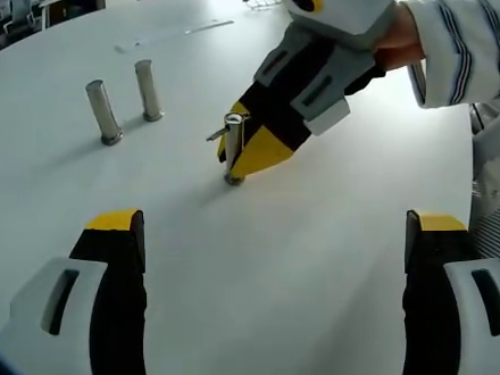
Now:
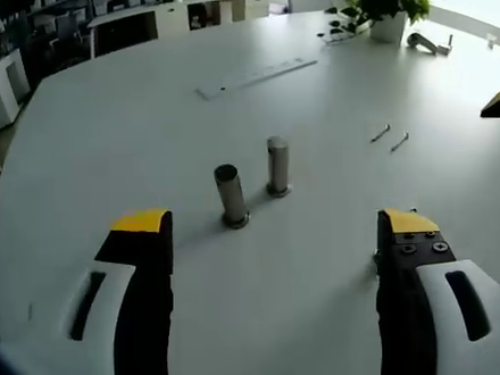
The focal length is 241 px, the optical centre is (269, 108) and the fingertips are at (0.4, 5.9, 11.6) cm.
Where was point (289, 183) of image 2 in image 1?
[161, 110]
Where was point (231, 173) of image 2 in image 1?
[98, 85]
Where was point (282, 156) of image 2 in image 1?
[146, 77]
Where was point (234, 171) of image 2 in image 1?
[101, 84]
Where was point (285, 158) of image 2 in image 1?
[150, 79]
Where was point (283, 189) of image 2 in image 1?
[155, 114]
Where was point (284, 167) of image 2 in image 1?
[151, 89]
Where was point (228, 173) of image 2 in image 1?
[96, 85]
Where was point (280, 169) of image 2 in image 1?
[148, 94]
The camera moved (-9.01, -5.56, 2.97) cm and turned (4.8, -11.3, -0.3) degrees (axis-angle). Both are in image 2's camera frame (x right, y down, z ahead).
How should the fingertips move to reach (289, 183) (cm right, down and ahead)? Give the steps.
Match in image 1: (161, 110)
Lens distortion: too large to triangulate
Depth by eye ~ 25.1 cm
Right of the camera ~ 2.1 cm
Down from the camera ~ 8.1 cm
From the fingertips = (right, down, depth) - fingertips = (2.1, 8.1, 25.1) - (0.4, 5.9, 11.6) = (1.7, 2.2, 13.5) cm
Between the fingers? no
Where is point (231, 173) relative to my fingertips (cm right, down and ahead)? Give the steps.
Match in image 1: (98, 85)
Lens distortion: too large to triangulate
Depth by eye ~ 18.0 cm
Right of the camera ~ -3.0 cm
Down from the camera ~ 5.0 cm
From the fingertips = (right, down, depth) - fingertips = (-3.0, 5.0, 18.0) - (0.4, 5.9, 11.6) = (-3.4, -0.9, 6.4) cm
Between the fingers? no
